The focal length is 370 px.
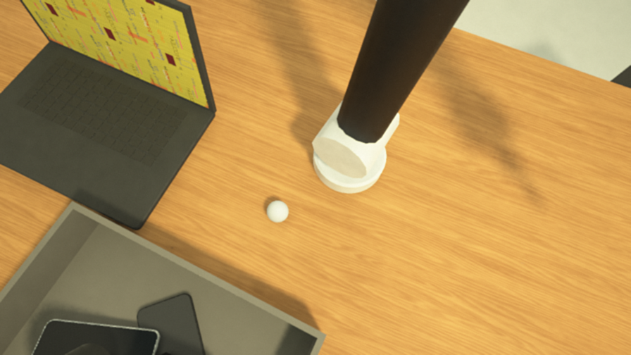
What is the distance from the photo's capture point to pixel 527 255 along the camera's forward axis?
0.581 metres

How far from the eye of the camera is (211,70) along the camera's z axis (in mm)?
683

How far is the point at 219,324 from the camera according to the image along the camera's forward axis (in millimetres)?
521

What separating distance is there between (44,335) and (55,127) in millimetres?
325

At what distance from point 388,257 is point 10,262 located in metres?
0.555

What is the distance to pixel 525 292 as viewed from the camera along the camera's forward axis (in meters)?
0.559

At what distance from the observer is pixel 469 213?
0.602 m

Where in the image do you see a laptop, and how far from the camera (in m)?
(108,103), 0.634 m

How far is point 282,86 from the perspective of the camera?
677mm

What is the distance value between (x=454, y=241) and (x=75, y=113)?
2.141 feet

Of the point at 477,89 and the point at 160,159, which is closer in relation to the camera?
the point at 160,159

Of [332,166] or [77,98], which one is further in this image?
[77,98]

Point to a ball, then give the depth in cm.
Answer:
[277,211], 55.5 cm

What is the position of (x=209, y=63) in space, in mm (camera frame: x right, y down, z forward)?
(-195, -211, 689)

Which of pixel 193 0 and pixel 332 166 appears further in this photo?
pixel 193 0

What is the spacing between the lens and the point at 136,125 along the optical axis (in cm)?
62.0

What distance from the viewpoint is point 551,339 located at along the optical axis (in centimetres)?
53.6

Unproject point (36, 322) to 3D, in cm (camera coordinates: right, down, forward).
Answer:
(-38.2, 19.8, 51.2)

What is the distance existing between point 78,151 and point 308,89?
0.392m
